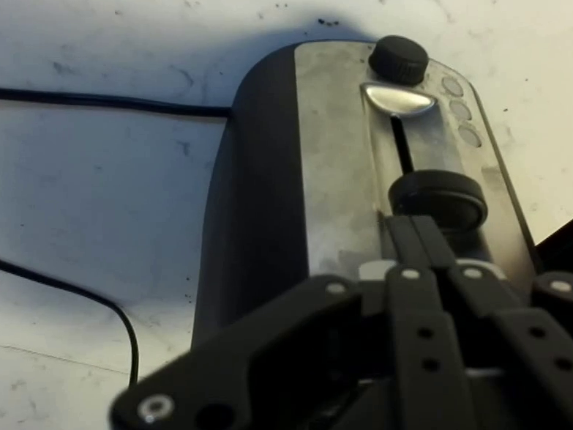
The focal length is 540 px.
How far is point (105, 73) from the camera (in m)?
0.31
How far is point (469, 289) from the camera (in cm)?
12.3
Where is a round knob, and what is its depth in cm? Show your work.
Pixel: (400, 59)
Edges: (372, 52), (426, 69)
Size in pixels = √((426 − 372)² + (69 − 52)²) = 57 px
Real size ≈ 2.7 cm
Distance from the camera = focal length × real size / size in pixels = 540 × 2.7 / 57 = 25.6 cm
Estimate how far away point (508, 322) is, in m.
0.10
